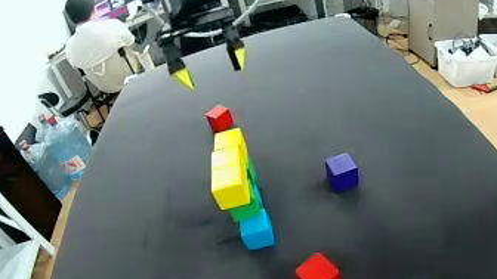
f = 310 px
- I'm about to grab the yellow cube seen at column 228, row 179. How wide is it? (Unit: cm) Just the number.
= 3.5
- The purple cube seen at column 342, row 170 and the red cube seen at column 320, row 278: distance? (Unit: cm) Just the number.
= 13.6
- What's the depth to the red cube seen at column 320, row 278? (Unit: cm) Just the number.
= 27.2
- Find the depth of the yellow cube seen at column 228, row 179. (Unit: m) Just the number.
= 0.294
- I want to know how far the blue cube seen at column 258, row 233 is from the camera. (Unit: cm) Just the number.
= 32.2
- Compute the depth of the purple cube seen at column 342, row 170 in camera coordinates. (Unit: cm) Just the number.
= 35.6
